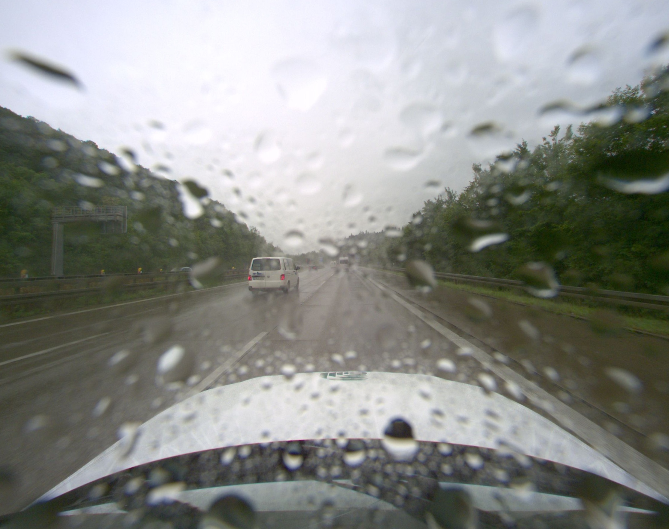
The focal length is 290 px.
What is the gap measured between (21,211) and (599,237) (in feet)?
175

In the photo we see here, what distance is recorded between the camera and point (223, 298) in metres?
12.7

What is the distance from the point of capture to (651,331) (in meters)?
5.58

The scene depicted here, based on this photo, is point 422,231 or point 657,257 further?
point 422,231

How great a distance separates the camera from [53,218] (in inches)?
1513

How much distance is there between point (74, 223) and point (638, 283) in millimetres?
57603

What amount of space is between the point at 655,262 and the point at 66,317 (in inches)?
840

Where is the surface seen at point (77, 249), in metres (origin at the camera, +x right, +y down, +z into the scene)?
(-35.16, -1.98, 40.38)

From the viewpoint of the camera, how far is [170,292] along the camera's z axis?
16987 mm

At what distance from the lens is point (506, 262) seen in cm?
2034

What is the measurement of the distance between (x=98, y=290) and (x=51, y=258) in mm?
33524

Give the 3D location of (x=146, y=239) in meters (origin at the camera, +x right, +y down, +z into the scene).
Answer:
(-35.38, -4.63, 55.31)

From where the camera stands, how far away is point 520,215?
59.7 ft

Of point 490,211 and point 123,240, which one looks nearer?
point 490,211

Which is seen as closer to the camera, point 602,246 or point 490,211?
point 602,246

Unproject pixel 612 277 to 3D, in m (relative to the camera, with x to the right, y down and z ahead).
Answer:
(10.08, 0.47, 10.40)

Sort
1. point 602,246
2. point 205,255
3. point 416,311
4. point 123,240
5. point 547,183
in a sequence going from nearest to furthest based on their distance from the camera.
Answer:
point 416,311 → point 602,246 → point 547,183 → point 123,240 → point 205,255

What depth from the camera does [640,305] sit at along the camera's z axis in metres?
6.35

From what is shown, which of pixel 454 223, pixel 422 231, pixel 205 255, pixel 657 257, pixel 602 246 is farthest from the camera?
pixel 205 255

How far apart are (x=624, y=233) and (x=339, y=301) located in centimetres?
1140

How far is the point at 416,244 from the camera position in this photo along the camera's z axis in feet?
142

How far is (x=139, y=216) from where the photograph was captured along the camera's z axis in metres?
58.2

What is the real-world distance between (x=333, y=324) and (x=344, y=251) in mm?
63569
